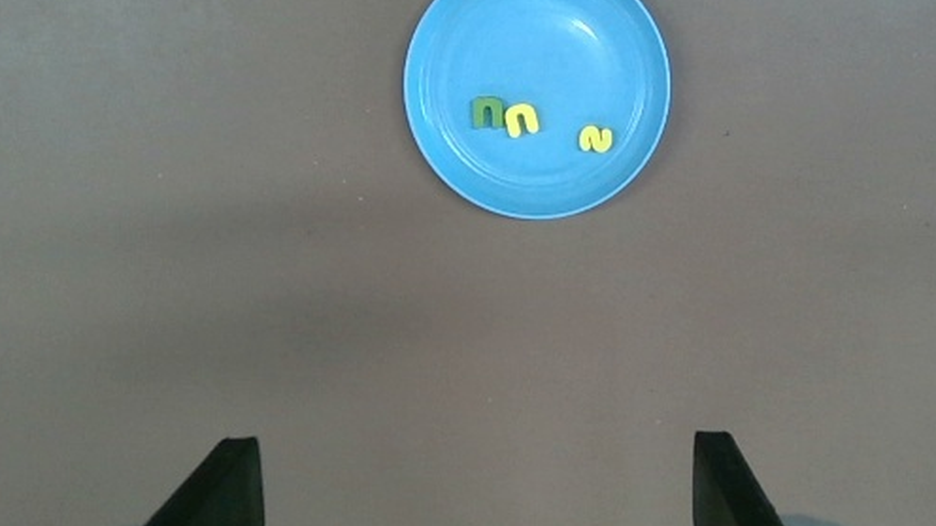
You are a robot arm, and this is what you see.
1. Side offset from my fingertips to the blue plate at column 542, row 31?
It comes to 0.020 m right.
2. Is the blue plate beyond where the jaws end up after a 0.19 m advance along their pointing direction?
yes
